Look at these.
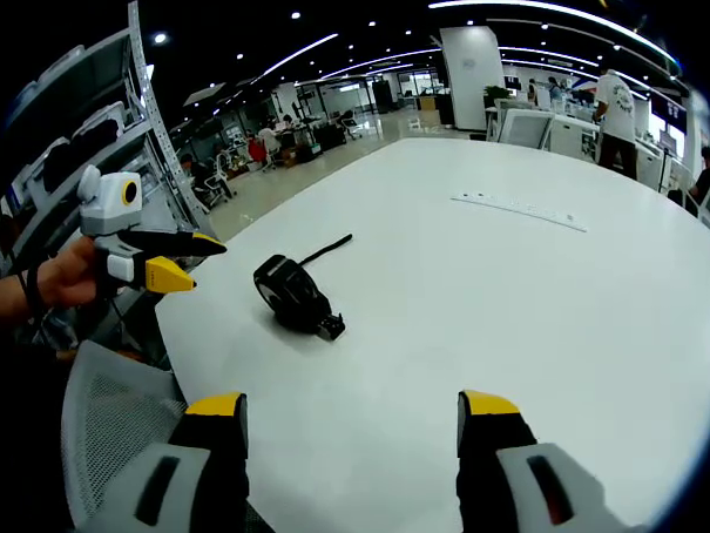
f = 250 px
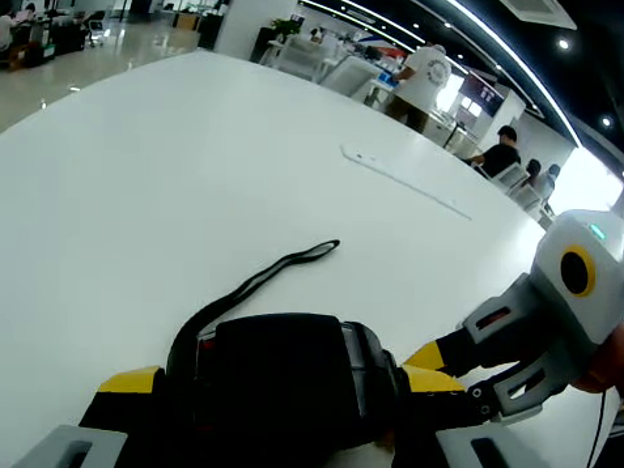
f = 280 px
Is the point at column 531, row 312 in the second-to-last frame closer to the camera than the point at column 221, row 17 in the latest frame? yes
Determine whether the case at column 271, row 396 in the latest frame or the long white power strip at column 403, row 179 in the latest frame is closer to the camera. case
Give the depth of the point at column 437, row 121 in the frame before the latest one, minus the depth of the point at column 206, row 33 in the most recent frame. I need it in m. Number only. 0.74
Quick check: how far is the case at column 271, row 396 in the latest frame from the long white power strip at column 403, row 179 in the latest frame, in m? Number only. 0.46
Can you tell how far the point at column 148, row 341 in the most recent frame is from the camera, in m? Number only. 0.12
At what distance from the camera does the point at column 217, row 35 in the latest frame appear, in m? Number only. 4.04
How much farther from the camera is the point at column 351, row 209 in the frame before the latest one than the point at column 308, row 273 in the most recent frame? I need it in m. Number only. 0.33
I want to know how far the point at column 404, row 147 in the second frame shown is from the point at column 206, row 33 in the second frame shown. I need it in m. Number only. 5.41
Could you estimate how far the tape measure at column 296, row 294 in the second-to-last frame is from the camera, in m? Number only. 0.27
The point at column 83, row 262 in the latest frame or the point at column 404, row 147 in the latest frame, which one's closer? point at column 83, row 262 in the latest frame
